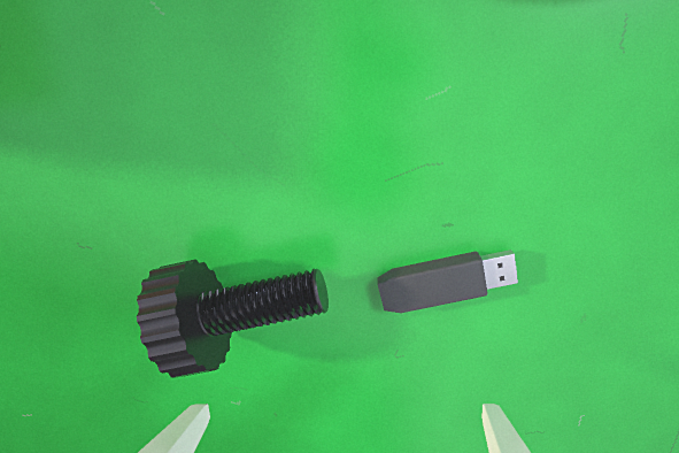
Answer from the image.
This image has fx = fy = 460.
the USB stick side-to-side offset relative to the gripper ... Right 29 mm
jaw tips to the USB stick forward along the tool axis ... 65 mm
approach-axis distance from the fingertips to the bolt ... 46 mm
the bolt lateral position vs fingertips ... Left 52 mm
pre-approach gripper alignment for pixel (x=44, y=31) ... Left 96 mm, up 88 mm
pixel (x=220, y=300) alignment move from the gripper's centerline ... Left 47 mm, up 5 mm
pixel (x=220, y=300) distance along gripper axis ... 49 mm
